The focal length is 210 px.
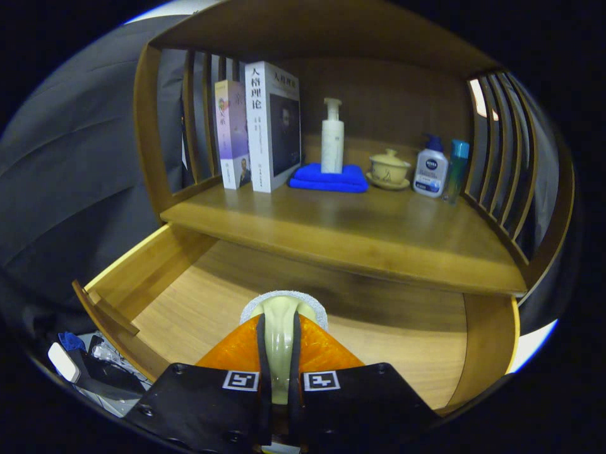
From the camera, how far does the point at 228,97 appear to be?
0.26m

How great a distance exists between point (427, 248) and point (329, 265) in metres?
0.11

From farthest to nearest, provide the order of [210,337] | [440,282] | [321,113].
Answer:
[321,113] → [210,337] → [440,282]

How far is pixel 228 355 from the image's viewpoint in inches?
3.15

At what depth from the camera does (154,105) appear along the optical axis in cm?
19.0

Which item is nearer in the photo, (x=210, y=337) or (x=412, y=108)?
(x=210, y=337)

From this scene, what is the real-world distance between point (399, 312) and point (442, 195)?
0.27 meters

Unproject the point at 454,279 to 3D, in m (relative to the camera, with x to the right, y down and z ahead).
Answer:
(0.146, 0.053, 0.151)

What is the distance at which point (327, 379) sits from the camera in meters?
0.06

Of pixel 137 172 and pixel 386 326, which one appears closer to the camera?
pixel 386 326

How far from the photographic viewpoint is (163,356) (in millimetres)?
160

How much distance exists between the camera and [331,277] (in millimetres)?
298

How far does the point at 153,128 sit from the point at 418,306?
476mm

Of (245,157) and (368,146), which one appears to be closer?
(245,157)

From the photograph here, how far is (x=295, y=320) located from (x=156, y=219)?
0.936 feet

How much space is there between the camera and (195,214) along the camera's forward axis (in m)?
0.27

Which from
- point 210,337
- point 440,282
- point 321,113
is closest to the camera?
point 440,282

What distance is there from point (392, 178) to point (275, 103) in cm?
25.4

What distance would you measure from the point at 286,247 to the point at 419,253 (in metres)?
0.14

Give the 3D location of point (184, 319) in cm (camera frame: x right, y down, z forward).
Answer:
(-15.8, 14.3, 22.0)

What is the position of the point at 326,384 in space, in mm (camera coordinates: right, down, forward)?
(11, 66, 54)

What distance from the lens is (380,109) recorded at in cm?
37.3

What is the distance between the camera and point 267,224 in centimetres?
24.1
